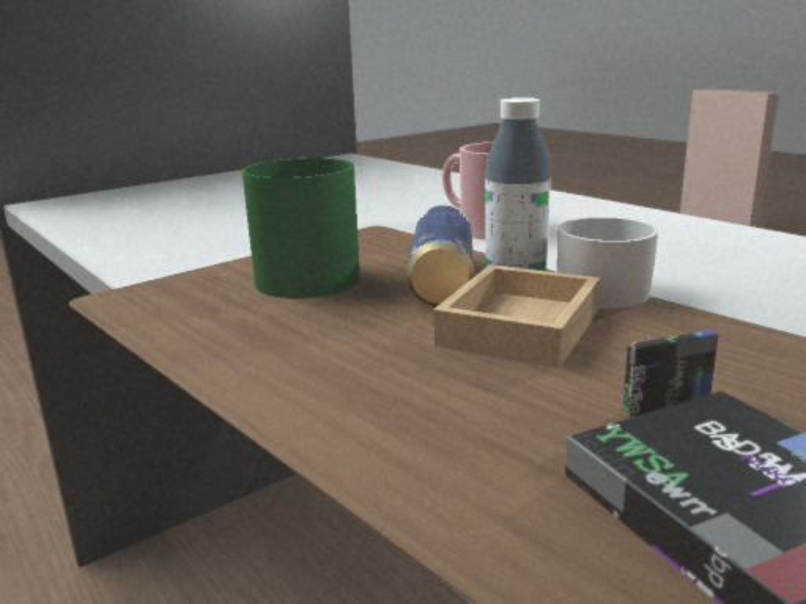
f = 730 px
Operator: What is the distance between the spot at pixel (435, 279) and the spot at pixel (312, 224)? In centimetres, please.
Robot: 10.9 cm
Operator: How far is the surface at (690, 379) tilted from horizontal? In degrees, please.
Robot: 90 degrees
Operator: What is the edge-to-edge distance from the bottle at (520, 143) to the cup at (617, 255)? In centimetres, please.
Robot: 0.9 cm
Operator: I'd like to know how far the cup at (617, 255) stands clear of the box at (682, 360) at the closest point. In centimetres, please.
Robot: 14.3 cm
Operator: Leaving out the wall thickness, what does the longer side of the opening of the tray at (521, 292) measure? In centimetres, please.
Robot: 9.3 cm
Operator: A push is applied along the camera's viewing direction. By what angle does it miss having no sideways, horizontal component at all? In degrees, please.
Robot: 70 degrees
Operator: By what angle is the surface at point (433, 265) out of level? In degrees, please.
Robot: 90 degrees
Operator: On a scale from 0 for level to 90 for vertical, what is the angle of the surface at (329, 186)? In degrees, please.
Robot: 90 degrees
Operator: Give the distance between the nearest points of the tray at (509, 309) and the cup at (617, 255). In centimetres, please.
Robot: 0.7 cm
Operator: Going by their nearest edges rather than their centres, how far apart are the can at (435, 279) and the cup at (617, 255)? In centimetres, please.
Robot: 6.7 cm
